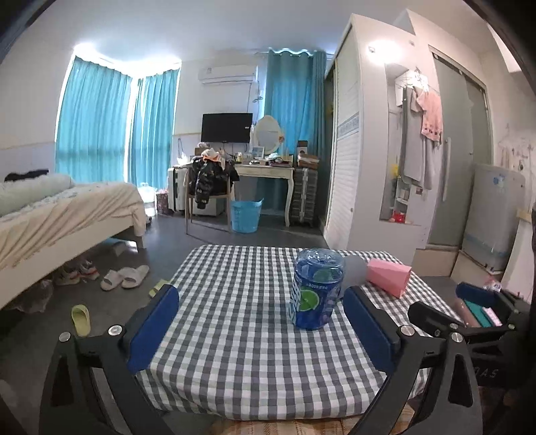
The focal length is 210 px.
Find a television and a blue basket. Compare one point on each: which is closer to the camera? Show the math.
Television: at (220, 127), depth: about 264.6 cm
Blue basket: at (244, 212), depth: about 215.3 cm
Compare the depths: 215.3 < 264.6
Answer: blue basket
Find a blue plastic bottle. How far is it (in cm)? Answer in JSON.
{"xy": [319, 269], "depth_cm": 25.2}
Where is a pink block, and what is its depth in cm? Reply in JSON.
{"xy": [391, 277], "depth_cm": 34.7}
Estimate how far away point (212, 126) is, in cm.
265.1
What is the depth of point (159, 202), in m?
2.765
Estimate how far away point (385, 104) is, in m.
0.992
